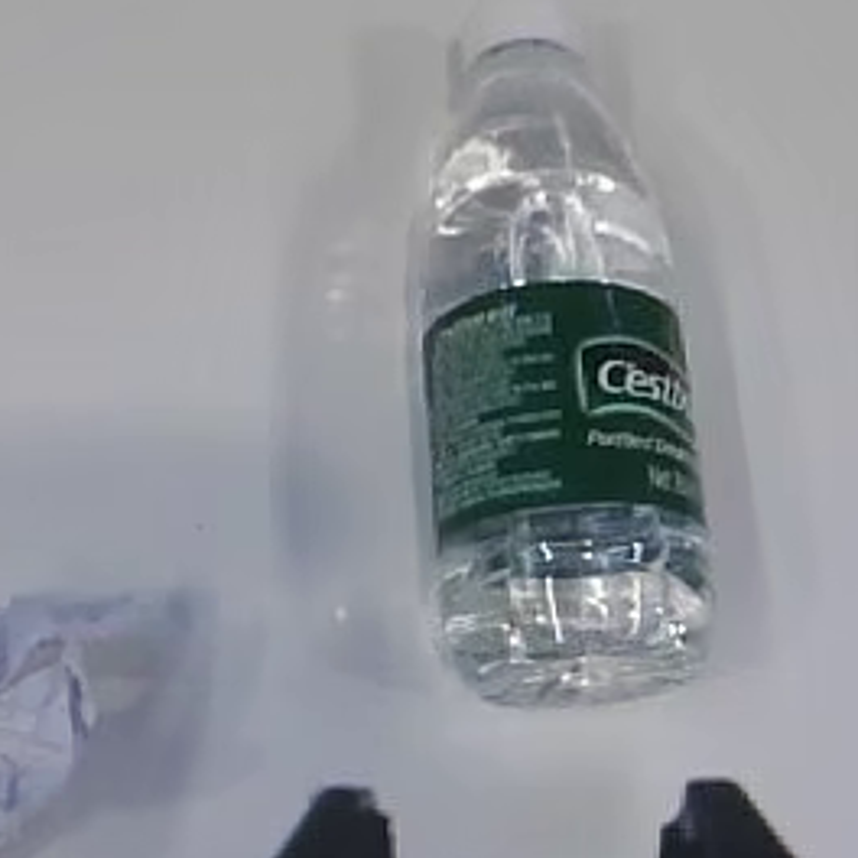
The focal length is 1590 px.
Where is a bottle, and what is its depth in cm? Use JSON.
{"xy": [554, 362], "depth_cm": 34.1}
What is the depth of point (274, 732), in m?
0.36
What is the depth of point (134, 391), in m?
0.40
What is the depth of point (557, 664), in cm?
33.3
